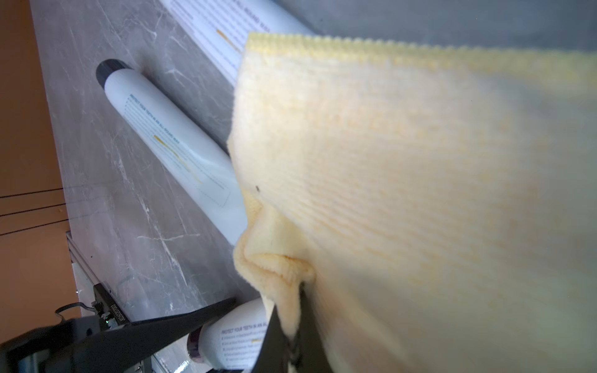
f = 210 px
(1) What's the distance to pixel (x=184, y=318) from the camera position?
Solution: 134 mm or so.
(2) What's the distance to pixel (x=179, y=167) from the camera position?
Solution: 142 mm or so.
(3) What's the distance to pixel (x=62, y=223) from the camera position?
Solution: 499 mm or so.
